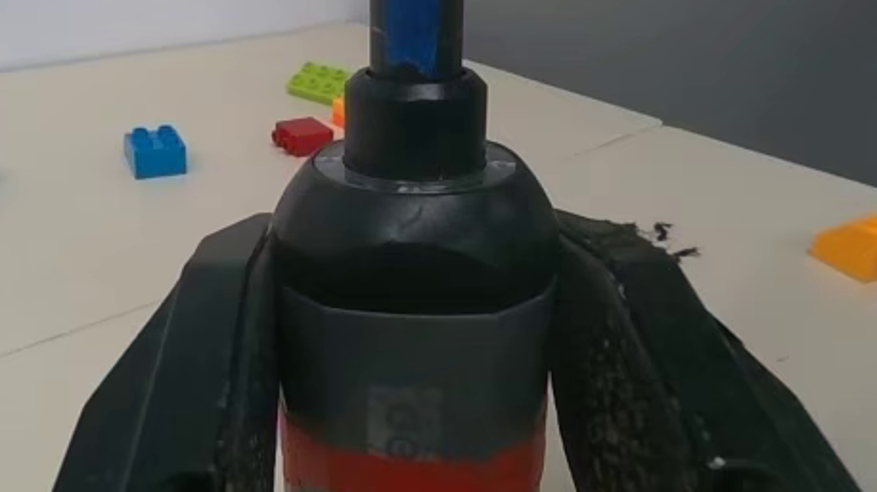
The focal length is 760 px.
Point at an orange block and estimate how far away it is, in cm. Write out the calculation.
Location: (870, 249)
Edges: (860, 221), (875, 281)
Size in pixels = √((875 - 860)² + (281 - 221)²) = 62 px
Real size ≈ 3.2 cm
Depth = focal length · real size / size in pixels = 760 · 3.2 / 62 = 39.2 cm
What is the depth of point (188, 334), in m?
0.070
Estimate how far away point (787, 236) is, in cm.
43.5
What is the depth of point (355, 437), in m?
0.084
